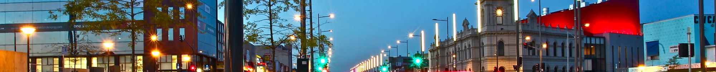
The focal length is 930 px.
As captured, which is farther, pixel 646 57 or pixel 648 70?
pixel 646 57

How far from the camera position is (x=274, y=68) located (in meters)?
38.9

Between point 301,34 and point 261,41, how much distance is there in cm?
187

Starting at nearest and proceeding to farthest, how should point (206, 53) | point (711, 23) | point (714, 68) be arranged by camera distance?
point (714, 68) < point (711, 23) < point (206, 53)

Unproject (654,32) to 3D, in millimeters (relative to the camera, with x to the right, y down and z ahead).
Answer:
(21454, -220, 67188)

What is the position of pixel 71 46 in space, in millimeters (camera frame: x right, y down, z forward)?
(-15052, 574, 48906)

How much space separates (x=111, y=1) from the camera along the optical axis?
33.5m

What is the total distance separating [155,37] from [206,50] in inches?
1368

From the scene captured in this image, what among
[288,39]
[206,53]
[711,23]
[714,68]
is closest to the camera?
[288,39]

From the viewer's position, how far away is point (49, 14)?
6681cm

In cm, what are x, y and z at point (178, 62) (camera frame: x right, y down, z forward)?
(-1379, 202, 7156)

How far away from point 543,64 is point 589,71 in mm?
21759

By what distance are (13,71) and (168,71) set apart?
55.7 metres

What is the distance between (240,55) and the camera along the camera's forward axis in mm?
10805

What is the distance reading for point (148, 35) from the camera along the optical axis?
223 feet

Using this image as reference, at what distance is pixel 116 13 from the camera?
34219 millimetres

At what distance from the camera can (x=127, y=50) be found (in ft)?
231

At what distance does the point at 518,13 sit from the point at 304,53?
23.3 m

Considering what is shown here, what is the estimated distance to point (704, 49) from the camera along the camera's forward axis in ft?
95.1

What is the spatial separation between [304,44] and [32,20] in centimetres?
3667

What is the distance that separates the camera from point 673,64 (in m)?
58.2

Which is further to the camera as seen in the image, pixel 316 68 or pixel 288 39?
pixel 316 68
